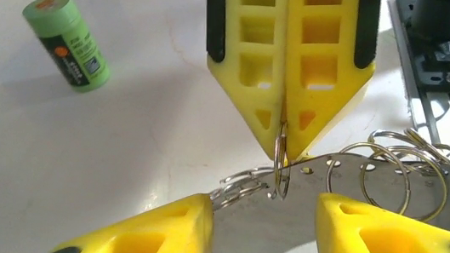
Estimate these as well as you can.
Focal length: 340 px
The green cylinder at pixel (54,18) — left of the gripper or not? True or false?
true
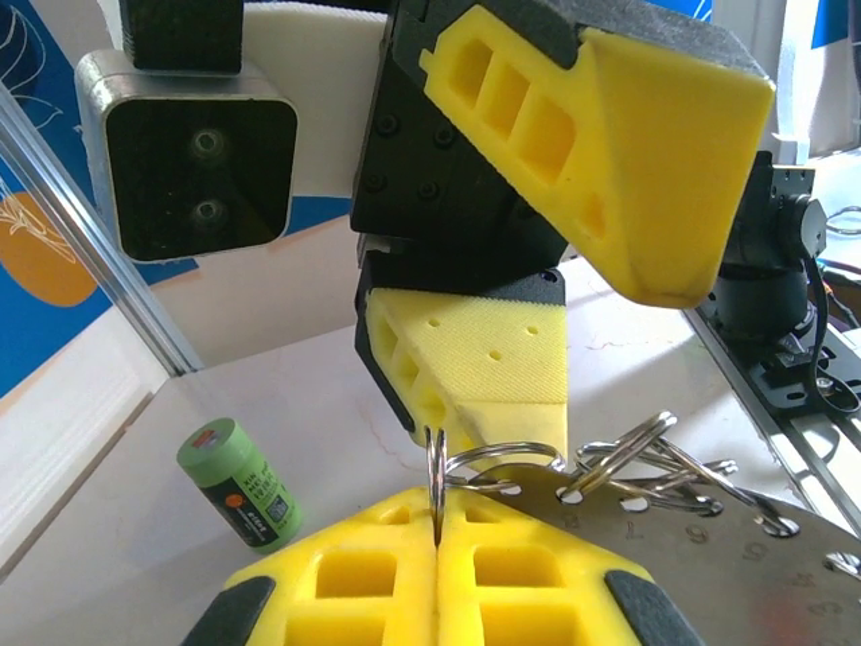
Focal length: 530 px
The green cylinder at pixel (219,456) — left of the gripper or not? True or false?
true
